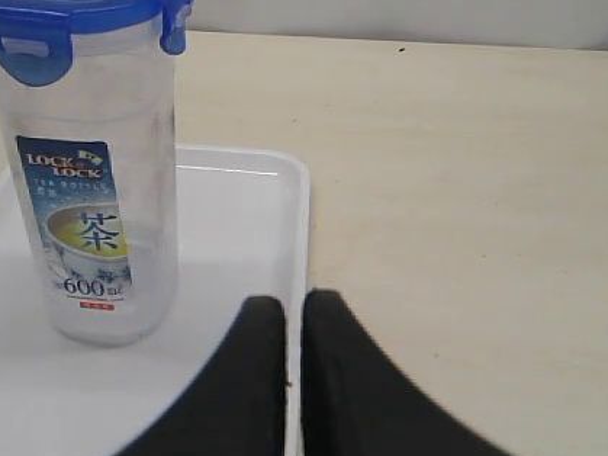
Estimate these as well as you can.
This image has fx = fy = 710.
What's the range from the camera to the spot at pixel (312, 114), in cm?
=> 57.9 centimetres
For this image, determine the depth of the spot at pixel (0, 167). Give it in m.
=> 0.490 metres
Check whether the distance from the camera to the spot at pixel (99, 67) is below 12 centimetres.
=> no
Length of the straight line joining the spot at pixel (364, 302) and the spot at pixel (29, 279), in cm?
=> 18.9 centimetres
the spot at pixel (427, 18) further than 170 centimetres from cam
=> no
